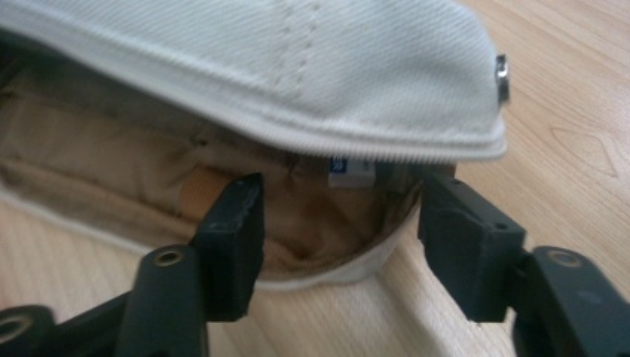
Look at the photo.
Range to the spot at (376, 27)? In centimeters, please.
Around 6.4cm
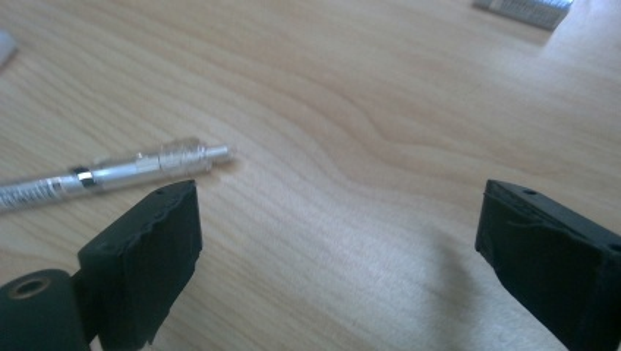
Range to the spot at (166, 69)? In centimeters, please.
Around 16.4cm
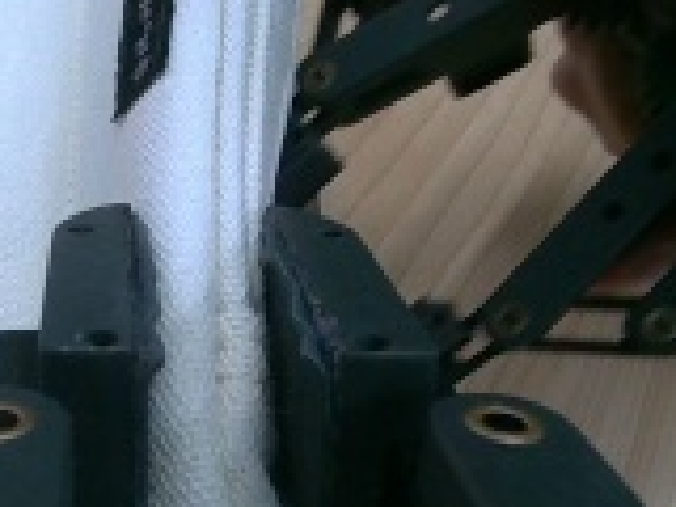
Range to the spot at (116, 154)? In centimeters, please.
Around 14.1cm
